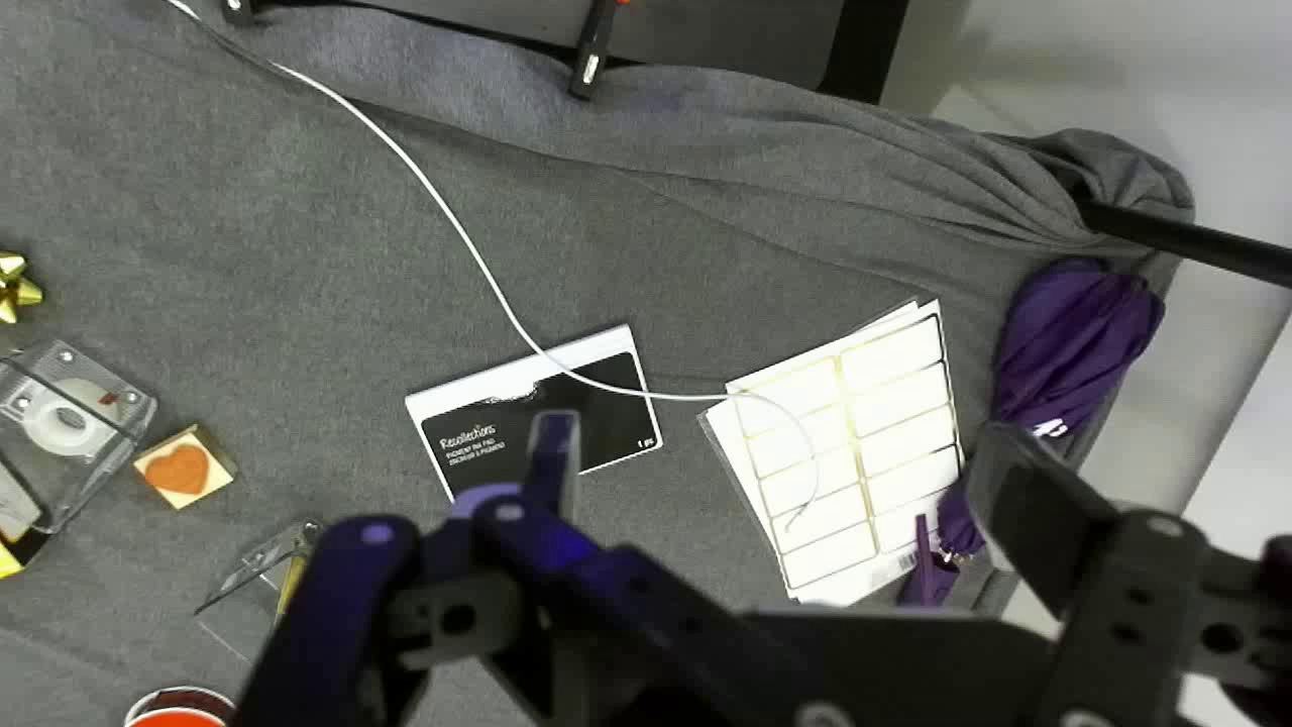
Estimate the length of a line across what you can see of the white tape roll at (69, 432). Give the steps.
Real span ≈ 6.1 cm
Edges: (51, 452), (92, 381)
Span in pixels = √((92 - 51)² + (452 - 381)²) = 82 px
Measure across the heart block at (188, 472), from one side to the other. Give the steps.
Real span ≈ 5.3 cm
Edges: (169, 439), (202, 496)
Span in pixels = √((202 - 169)² + (496 - 439)²) = 66 px
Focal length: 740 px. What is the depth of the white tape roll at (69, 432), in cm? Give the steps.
Depth = focal length · real span / span in pixels = 740 · 6.1 / 82 = 55.0 cm
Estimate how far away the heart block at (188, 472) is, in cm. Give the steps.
Depth = focal length · real span / span in pixels = 740 · 5.3 / 66 = 59.4 cm
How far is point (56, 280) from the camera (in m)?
0.526
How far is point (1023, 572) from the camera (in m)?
0.142
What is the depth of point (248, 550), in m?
0.643
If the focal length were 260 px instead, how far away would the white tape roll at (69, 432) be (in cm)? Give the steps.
Depth = focal length · real span / span in pixels = 260 · 6.1 / 82 = 19.3 cm
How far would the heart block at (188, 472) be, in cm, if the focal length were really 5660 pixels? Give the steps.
Depth = focal length · real span / span in pixels = 5660 · 5.3 / 66 = 454.5 cm
